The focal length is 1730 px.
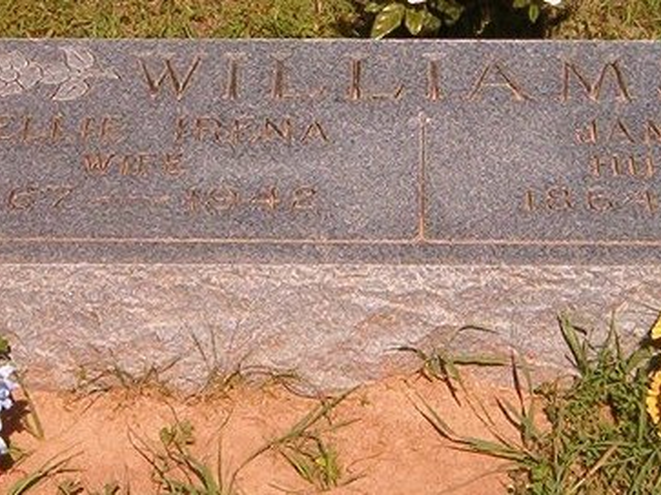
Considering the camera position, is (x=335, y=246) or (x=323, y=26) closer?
(x=335, y=246)

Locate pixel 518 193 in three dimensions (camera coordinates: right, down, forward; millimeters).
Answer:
(379, -109, 3482)

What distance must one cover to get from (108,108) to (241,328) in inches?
24.9

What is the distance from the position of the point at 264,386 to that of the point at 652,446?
81 centimetres

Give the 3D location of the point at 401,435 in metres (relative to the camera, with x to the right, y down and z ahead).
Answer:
(0.15, 0.38, 3.53)

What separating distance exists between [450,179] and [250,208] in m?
0.42

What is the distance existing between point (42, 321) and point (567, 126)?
1.16 m

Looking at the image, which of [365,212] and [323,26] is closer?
[365,212]

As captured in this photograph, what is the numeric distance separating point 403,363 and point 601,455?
0.45m

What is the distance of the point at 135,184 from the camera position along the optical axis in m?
3.53

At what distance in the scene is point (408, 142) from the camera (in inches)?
143

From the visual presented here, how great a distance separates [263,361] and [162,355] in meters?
0.20

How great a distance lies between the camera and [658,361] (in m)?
3.44

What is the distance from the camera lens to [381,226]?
341cm

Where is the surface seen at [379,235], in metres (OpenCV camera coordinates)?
(0.10, -0.02, 3.39)

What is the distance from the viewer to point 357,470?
136 inches

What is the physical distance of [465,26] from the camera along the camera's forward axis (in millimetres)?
4527

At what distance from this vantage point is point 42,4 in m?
4.78

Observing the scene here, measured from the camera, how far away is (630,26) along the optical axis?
4645 mm

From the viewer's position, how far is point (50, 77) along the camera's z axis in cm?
385
